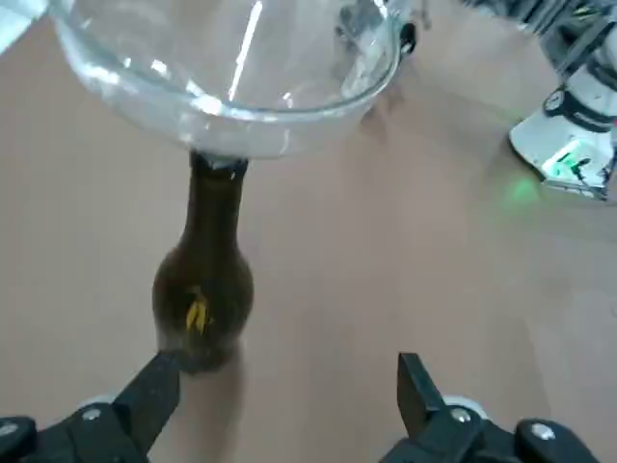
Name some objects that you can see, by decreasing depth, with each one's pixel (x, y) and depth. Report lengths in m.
- dark brown glass bottle: [202, 291]; 0.259 m
- clear glass bowl: [243, 78]; 0.163 m

